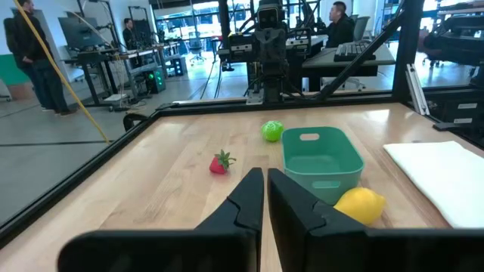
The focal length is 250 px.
(1) If the image were mistakenly rotated 180 degrees, which side of centre would the yellow lemon land on, left or right?
Solution: Left.
(2) Would an arrow drawn from the gripper pointing toward the yellow lemon aim to the left or right?
Solution: Right.
